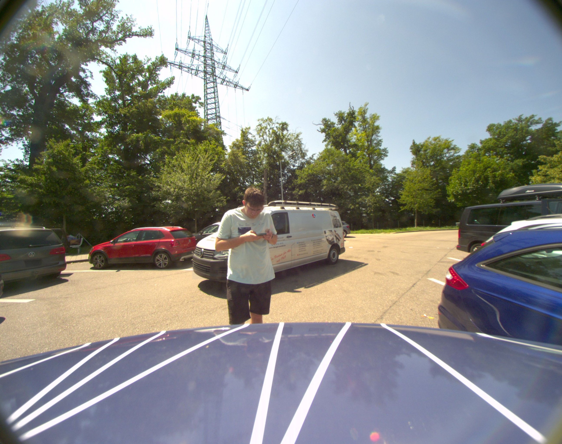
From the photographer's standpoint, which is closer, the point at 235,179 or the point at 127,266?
the point at 127,266

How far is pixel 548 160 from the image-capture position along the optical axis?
14239 millimetres

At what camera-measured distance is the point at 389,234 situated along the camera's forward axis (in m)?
20.0

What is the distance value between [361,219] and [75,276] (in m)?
30.8

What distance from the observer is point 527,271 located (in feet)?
4.48

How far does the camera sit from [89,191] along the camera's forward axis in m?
13.2

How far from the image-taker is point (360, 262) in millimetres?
7651

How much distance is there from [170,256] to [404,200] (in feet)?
97.6

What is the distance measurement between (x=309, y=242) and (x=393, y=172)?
134ft

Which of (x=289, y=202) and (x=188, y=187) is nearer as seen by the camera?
(x=188, y=187)

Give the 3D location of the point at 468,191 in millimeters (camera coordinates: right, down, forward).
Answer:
(23340, -4085, 24783)

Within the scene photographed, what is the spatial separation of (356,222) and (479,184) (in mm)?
15010

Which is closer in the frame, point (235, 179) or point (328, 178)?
point (235, 179)

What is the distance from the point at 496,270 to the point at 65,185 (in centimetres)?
1787

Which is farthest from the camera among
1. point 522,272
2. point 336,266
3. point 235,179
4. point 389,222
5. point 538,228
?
point 389,222

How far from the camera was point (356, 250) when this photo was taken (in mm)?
10766

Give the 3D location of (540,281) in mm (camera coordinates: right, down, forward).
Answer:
(1663, 371, 1269)

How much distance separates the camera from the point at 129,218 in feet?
64.1

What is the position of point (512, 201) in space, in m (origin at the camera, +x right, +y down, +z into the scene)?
(6.96, -0.70, 5.95)

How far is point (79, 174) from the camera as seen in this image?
40.8 ft

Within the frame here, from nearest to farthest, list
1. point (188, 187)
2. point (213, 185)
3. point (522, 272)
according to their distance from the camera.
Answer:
point (522, 272)
point (188, 187)
point (213, 185)

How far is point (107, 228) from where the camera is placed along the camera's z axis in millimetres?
18593

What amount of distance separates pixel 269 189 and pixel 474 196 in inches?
1045
